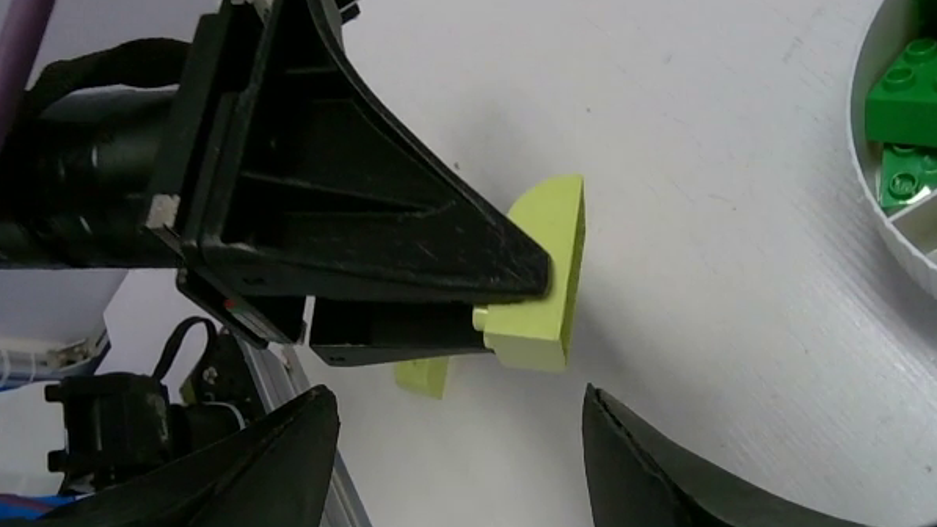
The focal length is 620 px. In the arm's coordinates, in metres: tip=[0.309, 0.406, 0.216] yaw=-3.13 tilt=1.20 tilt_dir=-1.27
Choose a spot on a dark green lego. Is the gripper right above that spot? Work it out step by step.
Dark green lego: pixel (929, 101)
Spot straight below the gripper: (706, 436)
Gap right in the image ≈ 0.105 m
Gap up in the image ≈ 0.106 m
Image right, in the arm's axes = (cos(yaw), sin(yaw)) = (cos(-3.13), sin(-3.13)) = (-1.000, -0.012)
Image up, in the arm's axes = (-sin(yaw), cos(yaw)) = (0.012, -1.000)
Move = gap right × image right + gap up × image up = 0.105 × (-1.000, -0.012) + 0.106 × (0.012, -1.000) = (-0.104, -0.107) m
New position = tip + move = (0.309, 0.406) + (-0.104, -0.107) = (0.205, 0.299) m
Length of the move = √((-0.104)² + (-0.107)²) = 0.149 m
Lined up (within 0.02 m)? 0.149 ≥ 0.02, so no
